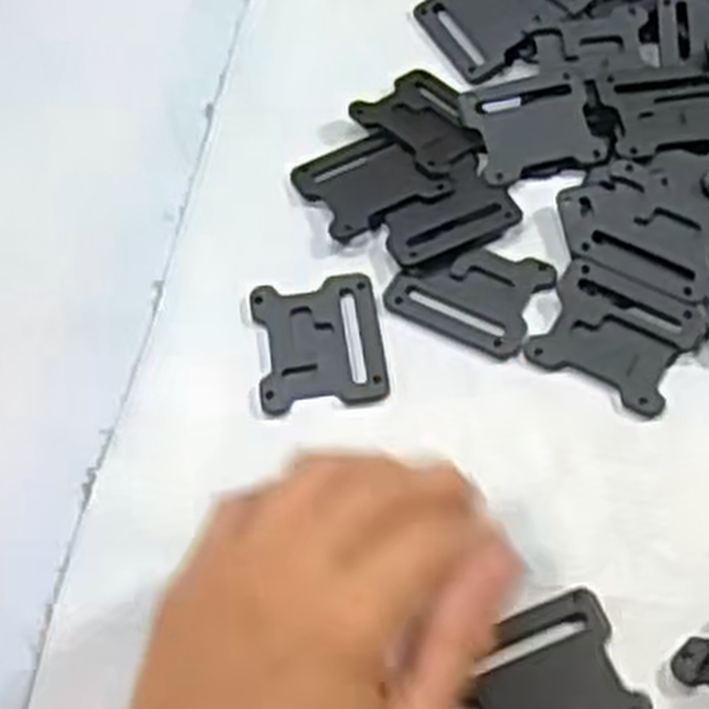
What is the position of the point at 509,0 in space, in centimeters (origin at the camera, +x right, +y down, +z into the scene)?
(6.6, -15.1, 47.3)

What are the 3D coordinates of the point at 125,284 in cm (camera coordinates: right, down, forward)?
(-8.3, -2.5, 41.3)

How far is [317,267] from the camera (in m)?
0.413

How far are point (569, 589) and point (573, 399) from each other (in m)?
0.068

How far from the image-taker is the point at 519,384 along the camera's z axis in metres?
0.384

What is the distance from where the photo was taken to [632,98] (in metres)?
0.436

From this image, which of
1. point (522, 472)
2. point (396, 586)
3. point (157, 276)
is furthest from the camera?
point (157, 276)

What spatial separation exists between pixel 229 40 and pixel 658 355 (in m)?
0.227

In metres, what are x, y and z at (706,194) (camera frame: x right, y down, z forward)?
(0.131, -0.059, 0.410)

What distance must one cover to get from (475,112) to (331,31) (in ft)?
0.263

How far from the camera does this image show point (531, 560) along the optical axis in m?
0.349

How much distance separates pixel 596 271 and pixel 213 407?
14.4 cm

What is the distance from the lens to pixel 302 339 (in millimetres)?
397

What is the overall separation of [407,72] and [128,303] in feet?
0.502

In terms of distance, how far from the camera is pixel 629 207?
0.409 meters

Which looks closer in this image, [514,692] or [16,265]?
[514,692]

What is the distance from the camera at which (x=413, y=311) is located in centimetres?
40.1

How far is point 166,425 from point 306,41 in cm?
18.7

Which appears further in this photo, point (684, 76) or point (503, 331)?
point (684, 76)

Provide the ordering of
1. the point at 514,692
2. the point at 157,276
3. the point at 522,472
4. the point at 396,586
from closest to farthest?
1. the point at 396,586
2. the point at 514,692
3. the point at 522,472
4. the point at 157,276

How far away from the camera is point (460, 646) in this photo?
0.282 m

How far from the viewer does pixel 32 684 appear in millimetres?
341

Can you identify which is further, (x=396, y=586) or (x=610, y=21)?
(x=610, y=21)
